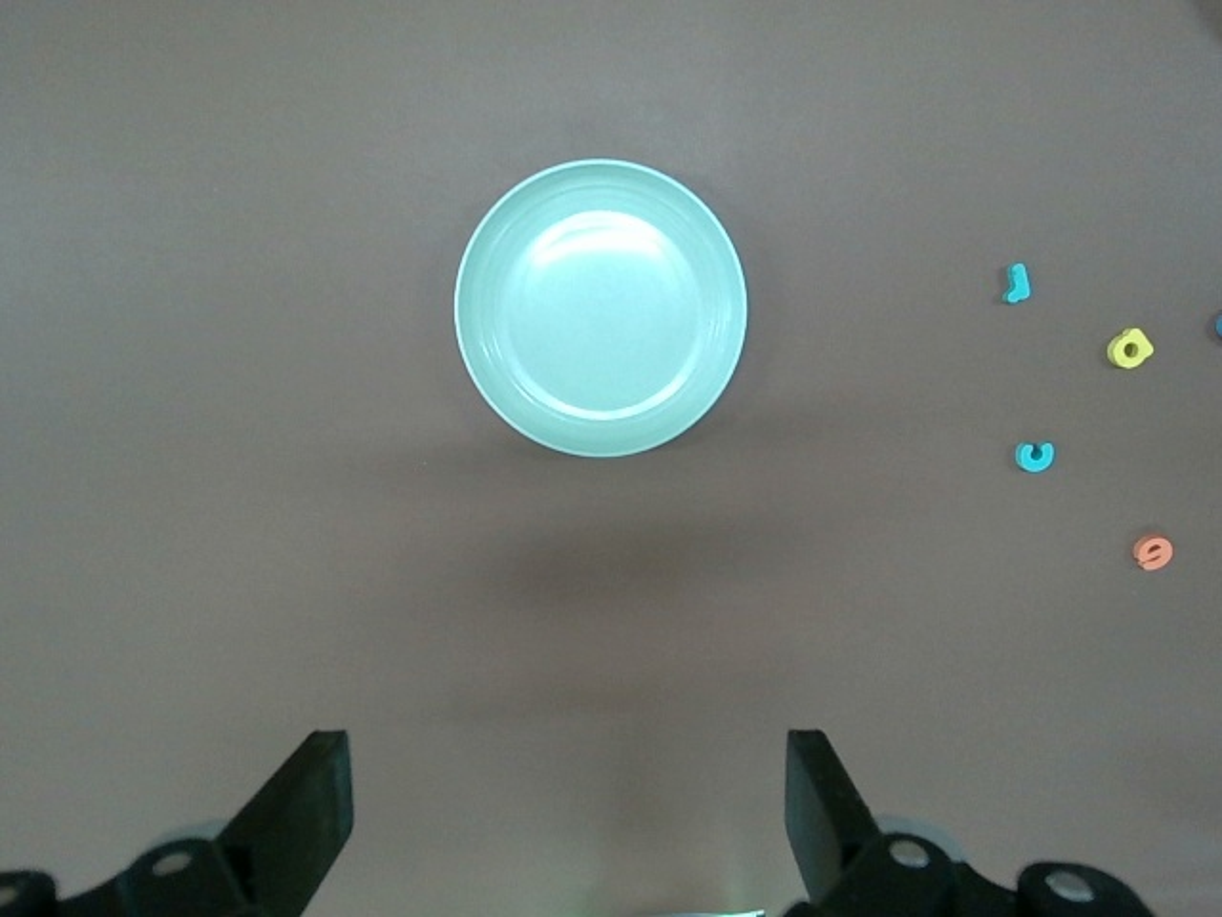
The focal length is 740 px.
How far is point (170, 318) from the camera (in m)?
0.521
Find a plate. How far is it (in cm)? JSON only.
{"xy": [600, 291], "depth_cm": 51.3}
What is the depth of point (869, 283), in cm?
51.8
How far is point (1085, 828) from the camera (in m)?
0.629
